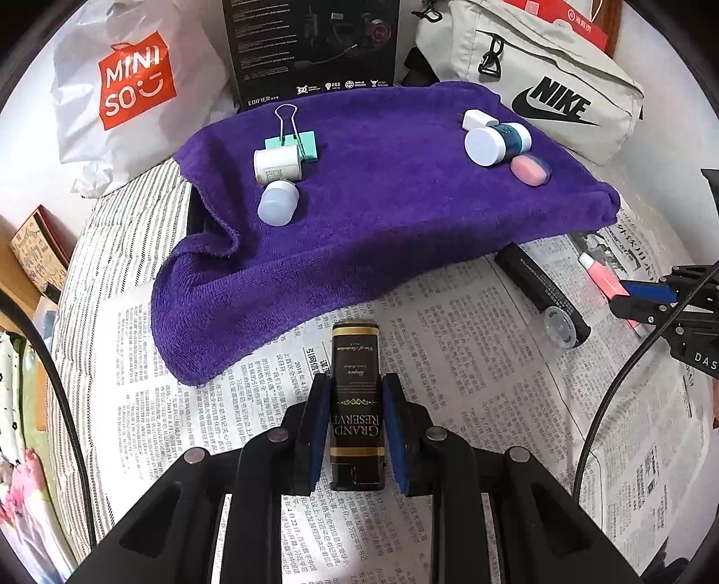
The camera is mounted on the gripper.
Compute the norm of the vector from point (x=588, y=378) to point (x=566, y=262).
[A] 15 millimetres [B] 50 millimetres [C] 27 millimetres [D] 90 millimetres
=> D
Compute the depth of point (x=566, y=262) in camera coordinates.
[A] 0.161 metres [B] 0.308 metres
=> A
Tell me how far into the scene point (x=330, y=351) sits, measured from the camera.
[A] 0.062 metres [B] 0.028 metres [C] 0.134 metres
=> C
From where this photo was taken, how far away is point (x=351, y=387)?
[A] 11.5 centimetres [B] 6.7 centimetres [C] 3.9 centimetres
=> A
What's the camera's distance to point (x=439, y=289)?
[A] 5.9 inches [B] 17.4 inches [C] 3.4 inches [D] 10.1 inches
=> A
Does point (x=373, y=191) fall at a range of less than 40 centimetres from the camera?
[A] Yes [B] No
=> A
